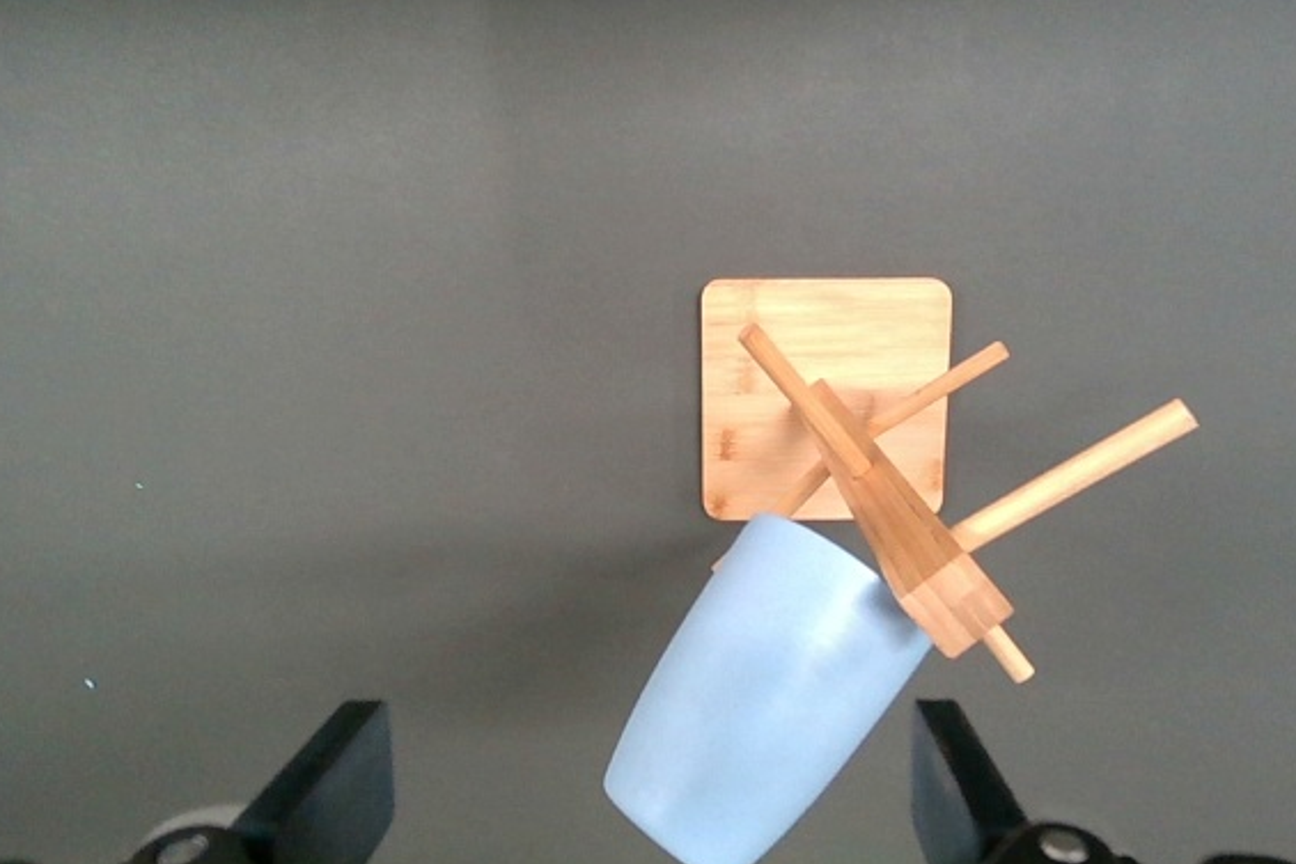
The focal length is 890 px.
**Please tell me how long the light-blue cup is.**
Maybe 109 mm.

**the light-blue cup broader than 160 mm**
no

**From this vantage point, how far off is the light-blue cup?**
It's about 277 mm away.

